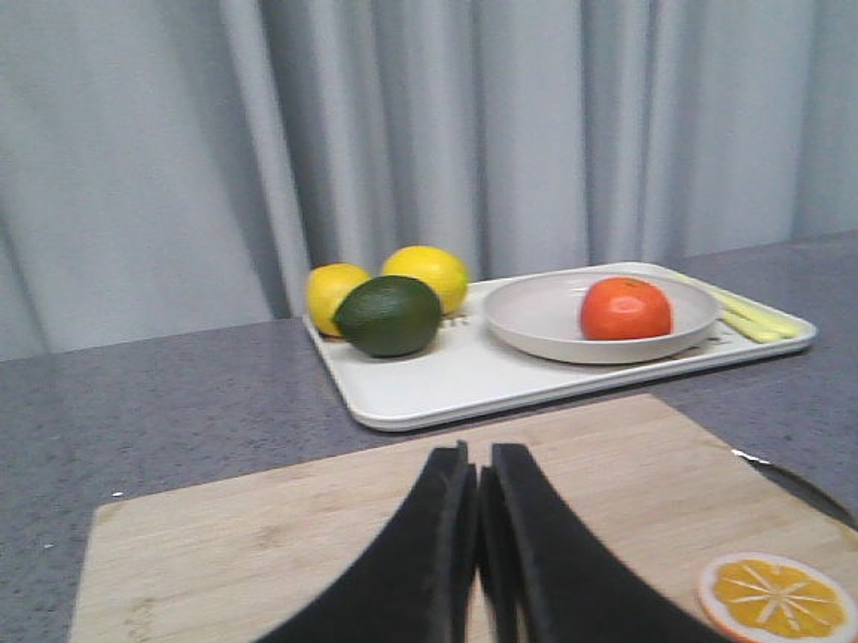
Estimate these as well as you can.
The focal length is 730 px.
true width of the orange at column 623, row 308 (mm)	66
measured distance the tray at column 468, row 375 to the orange at column 623, row 308 (mm)	126
